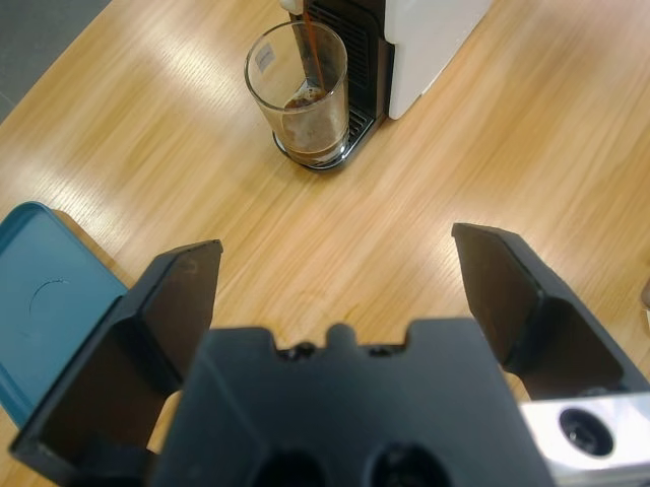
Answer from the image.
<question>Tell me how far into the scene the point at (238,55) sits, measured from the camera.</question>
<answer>about 347 mm</answer>
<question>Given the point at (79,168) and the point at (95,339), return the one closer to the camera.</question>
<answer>the point at (95,339)</answer>
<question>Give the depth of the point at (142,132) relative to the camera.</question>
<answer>about 341 mm</answer>
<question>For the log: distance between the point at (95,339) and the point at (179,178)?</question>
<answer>about 304 mm</answer>
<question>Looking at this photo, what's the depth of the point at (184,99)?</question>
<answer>about 343 mm</answer>
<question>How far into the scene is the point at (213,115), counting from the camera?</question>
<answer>about 336 mm</answer>
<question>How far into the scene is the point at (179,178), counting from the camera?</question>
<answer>about 327 mm</answer>
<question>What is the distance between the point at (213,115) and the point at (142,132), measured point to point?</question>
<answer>about 85 mm</answer>
